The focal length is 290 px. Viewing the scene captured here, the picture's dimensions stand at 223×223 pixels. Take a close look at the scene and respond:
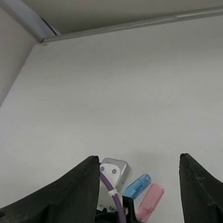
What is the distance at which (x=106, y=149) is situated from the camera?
636mm

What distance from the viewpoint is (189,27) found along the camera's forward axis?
715 mm

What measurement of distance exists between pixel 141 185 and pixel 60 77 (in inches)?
18.13

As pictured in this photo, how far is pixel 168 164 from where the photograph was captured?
0.54 m

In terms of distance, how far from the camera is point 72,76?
0.84 metres

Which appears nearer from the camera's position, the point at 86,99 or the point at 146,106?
the point at 146,106

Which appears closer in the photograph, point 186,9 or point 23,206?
point 23,206

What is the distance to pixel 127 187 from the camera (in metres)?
0.55

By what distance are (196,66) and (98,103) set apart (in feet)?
0.84

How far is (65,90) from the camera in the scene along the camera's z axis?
824mm

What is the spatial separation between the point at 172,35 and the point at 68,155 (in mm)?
400

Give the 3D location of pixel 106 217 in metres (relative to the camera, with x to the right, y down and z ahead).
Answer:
(-0.007, 0.143, 0.381)

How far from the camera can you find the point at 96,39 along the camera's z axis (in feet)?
2.90

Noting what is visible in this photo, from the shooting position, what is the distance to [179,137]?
560mm

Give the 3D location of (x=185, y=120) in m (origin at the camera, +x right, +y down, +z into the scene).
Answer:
(0.153, 0.018, 0.573)

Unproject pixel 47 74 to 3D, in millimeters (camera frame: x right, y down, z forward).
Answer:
(-194, -112, 913)

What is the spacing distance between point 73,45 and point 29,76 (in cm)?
17.3

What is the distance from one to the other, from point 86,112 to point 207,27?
36.7 cm

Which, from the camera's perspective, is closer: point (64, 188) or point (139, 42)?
point (64, 188)

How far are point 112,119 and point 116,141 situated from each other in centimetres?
6.3

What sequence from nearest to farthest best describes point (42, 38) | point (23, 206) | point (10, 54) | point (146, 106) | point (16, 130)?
1. point (23, 206)
2. point (146, 106)
3. point (16, 130)
4. point (10, 54)
5. point (42, 38)

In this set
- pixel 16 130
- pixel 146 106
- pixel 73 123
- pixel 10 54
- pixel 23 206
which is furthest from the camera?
pixel 10 54

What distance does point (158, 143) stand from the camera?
57.7 cm
